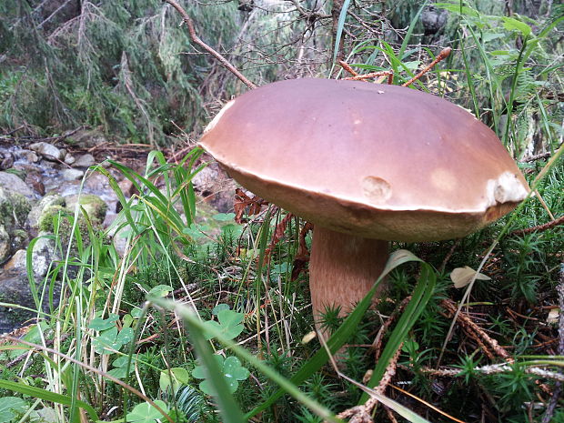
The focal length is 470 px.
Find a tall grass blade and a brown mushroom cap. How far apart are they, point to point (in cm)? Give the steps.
Tall grass blade: pixel (338, 332), depth ≈ 24.5 cm
Brown mushroom cap: pixel (367, 158), depth ≈ 23.4 cm
Gap in the image plane ≈ 8.9 cm
Depth gap = 24.5 - 23.4 = 1.1 cm
Straight-line distance = sqrt(gap in the image plane^2 + depth gap^2) = sqrt(8.9^2 + 1.1^2) = 9.0 cm
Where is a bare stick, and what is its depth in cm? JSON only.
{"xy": [429, 65], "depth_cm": 32.4}
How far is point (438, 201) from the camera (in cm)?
22.9
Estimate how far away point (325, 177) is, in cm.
23.0
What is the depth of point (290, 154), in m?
0.236
